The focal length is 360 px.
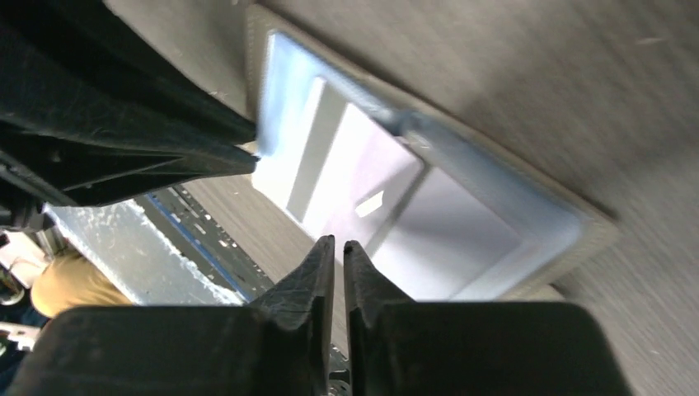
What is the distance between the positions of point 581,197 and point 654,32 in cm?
5.1

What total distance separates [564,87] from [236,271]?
0.290 metres

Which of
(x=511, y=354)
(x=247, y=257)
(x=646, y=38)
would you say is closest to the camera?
(x=511, y=354)

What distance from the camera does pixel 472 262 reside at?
136 millimetres

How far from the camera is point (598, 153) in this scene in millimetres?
109

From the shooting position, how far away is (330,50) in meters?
0.138

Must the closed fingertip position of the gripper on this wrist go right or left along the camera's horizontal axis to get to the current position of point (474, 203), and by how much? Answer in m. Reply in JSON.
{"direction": "right", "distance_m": 0.048}

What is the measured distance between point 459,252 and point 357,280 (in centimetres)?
5.7

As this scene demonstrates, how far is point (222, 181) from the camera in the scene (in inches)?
9.62

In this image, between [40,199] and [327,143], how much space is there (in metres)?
0.117

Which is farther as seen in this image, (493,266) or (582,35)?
(493,266)

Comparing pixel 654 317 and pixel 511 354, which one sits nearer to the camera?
pixel 511 354

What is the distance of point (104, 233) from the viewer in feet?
1.634

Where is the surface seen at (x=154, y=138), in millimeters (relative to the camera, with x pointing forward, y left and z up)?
(127, 68, 23)

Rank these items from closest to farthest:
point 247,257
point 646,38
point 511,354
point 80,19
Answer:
point 511,354, point 646,38, point 80,19, point 247,257

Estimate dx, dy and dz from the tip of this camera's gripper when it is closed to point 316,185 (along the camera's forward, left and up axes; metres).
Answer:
(0.022, 0.011, 0.026)

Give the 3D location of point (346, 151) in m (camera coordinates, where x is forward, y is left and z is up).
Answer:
(0.147, -0.001, 0.021)

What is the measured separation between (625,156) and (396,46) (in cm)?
8.0

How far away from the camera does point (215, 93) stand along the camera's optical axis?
19.4cm

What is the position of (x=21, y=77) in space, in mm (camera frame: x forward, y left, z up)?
(89, 82, 32)

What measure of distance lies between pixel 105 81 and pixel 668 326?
0.223 m

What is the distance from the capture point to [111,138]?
11.2cm

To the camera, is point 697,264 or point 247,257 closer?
point 697,264

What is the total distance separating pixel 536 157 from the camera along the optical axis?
12.0 cm

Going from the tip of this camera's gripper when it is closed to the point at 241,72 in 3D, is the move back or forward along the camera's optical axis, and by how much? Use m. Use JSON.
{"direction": "forward", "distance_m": 0.024}

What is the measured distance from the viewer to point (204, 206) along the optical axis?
0.283m

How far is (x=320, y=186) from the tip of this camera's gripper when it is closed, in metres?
0.034
